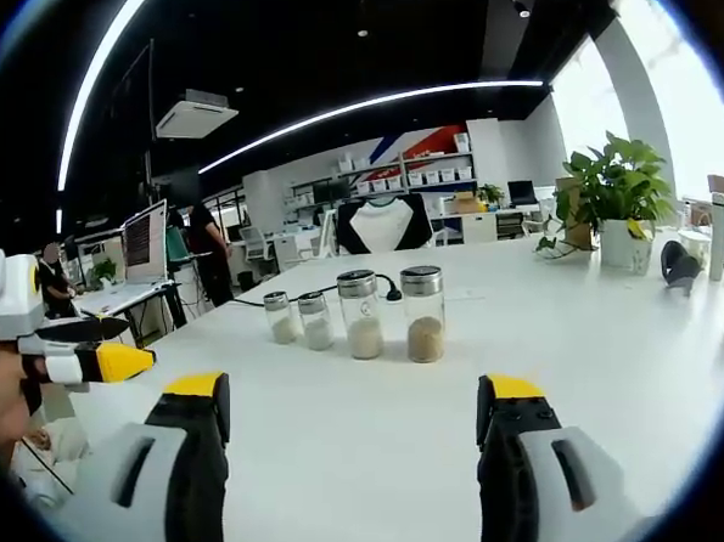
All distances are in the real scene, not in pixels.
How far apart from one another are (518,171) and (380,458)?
5.357m

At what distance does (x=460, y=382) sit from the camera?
269mm

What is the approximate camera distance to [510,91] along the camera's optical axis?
3193 mm

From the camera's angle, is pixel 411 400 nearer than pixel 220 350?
Yes

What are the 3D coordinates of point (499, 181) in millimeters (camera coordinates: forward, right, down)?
(4223, 2666, -1696)

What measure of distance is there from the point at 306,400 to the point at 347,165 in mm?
5433

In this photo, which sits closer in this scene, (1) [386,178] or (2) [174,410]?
(2) [174,410]

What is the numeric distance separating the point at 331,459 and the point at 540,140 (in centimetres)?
525.0

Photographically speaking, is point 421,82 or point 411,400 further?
point 421,82

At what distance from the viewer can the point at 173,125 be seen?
2.140m

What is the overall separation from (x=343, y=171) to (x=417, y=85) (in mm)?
2497

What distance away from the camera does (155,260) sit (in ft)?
1.918

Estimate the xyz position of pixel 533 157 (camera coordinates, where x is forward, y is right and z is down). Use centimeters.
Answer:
(389.4, 344.1, -221.8)

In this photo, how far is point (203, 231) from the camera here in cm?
183.1

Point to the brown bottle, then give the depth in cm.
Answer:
[422,315], 31.2 cm

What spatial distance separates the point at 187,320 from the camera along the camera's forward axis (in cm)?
171.3

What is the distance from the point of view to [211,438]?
58 millimetres

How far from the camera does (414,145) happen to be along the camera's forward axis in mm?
4794
